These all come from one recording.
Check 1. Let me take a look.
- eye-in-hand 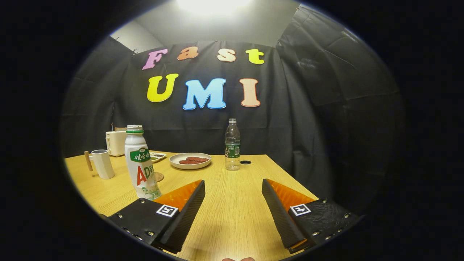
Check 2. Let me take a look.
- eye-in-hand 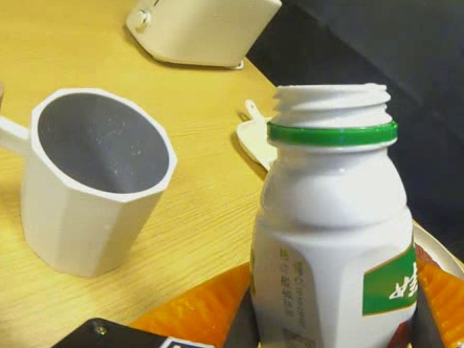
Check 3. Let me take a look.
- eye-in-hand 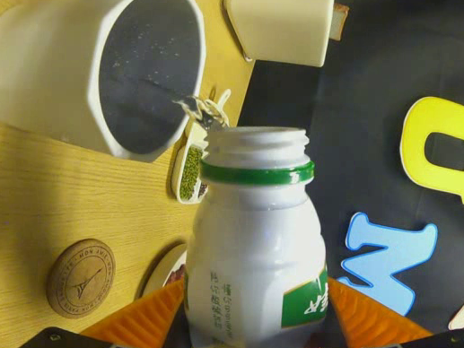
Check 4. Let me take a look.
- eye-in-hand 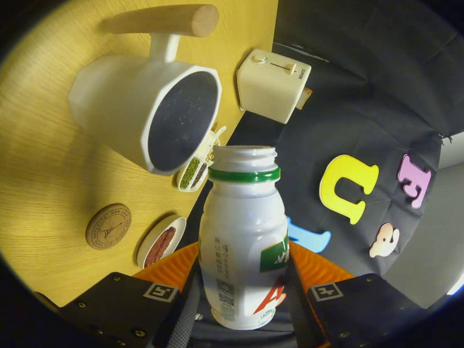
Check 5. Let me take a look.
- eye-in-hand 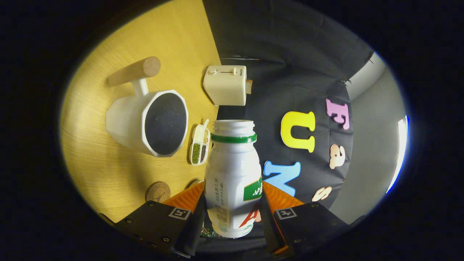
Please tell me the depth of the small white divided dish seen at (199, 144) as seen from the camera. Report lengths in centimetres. 43.3
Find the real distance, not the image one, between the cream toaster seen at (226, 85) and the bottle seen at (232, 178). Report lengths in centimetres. 39.5
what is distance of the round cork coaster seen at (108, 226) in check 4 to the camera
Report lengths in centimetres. 21.7
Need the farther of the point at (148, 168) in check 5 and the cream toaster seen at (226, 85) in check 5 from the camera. cream toaster seen at (226, 85) in check 5
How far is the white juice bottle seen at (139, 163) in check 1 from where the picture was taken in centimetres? 16.2
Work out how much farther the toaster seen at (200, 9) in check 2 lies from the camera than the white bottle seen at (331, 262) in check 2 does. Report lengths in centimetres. 33.3
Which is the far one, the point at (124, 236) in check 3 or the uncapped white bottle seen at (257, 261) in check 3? point at (124, 236) in check 3
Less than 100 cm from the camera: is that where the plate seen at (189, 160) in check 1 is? yes
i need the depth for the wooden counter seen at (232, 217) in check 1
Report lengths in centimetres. 16.9
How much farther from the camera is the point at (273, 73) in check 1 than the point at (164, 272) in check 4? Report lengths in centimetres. 81.6
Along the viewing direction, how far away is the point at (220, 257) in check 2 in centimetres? 28.0
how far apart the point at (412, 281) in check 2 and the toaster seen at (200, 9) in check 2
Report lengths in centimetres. 44.9
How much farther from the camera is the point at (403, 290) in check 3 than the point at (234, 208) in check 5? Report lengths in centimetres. 62.2
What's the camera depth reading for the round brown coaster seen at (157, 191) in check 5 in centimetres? 19.8
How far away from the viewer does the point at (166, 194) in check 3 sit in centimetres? 39.6
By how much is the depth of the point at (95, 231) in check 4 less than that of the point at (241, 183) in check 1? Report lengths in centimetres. 14.1
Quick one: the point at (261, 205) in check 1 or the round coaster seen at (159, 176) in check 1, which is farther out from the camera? round coaster seen at (159, 176) in check 1
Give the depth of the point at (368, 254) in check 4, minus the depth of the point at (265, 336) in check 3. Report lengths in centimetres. 63.0
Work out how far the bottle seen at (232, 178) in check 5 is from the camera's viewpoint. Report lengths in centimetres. 8.1
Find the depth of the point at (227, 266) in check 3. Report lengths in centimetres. 8.6
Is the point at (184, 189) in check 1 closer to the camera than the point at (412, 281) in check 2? no
